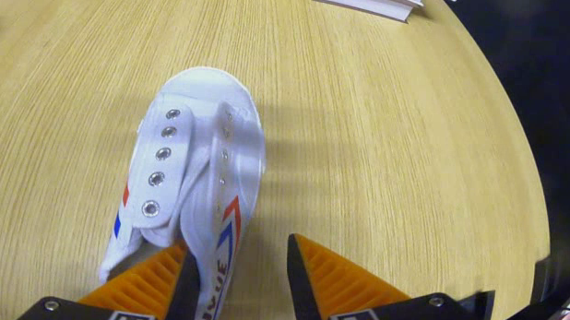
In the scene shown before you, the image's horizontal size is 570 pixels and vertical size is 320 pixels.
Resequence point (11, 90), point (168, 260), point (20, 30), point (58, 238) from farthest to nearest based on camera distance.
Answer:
point (20, 30)
point (11, 90)
point (58, 238)
point (168, 260)

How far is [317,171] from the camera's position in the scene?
0.232m

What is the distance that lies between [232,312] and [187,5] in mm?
345

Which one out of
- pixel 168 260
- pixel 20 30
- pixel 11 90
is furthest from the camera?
pixel 20 30

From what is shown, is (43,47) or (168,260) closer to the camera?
(168,260)

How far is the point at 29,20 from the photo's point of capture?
0.760 feet

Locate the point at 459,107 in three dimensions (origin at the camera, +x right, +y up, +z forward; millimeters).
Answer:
(204, 60, 304)

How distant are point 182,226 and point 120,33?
25.0 cm

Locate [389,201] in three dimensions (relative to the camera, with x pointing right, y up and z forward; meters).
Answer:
(0.084, -0.040, 0.233)

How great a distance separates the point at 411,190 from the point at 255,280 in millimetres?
149

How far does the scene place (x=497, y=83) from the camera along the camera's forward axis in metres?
0.359

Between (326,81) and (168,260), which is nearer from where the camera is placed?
(168,260)

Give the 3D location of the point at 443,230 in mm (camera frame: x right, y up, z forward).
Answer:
(137, -73, 231)

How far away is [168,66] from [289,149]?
5.43 inches

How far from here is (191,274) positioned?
0.120 m

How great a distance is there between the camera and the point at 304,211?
217mm

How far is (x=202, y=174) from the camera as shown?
0.465 feet

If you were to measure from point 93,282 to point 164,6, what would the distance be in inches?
12.63

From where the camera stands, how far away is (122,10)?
0.871ft

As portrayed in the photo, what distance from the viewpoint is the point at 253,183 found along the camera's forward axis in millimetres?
195

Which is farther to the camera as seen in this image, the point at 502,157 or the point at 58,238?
the point at 502,157

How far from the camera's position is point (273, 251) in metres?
0.200

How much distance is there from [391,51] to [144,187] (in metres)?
0.314
